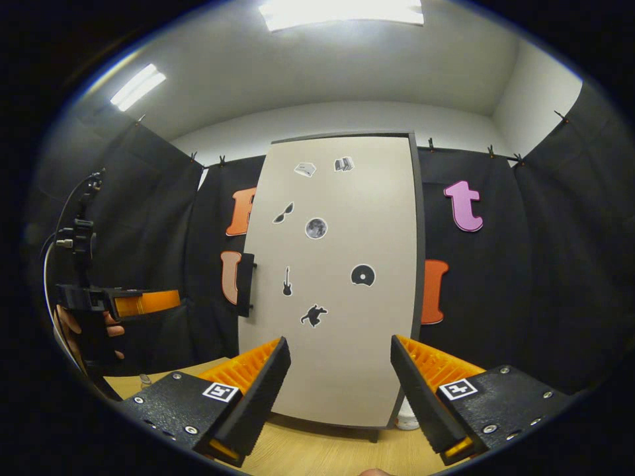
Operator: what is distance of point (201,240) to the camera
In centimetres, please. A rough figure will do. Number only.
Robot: 83
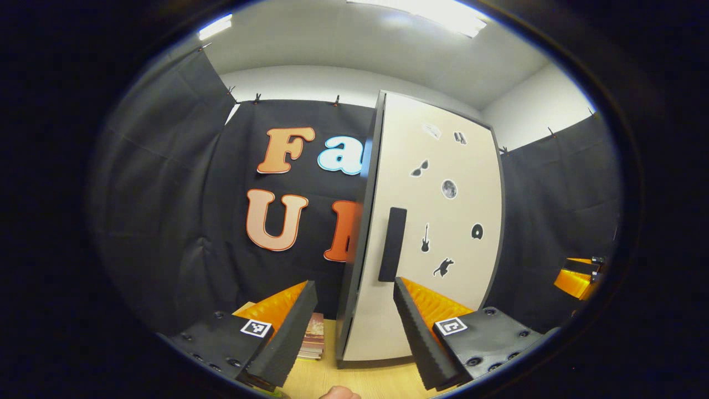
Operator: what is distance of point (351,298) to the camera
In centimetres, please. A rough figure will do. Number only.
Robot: 30
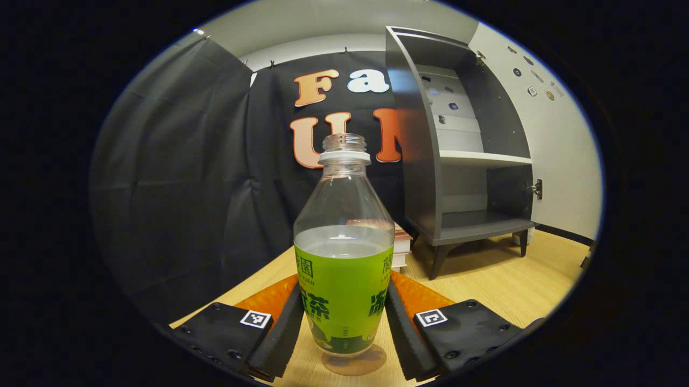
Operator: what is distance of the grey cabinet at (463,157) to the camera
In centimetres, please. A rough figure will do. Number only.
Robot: 29
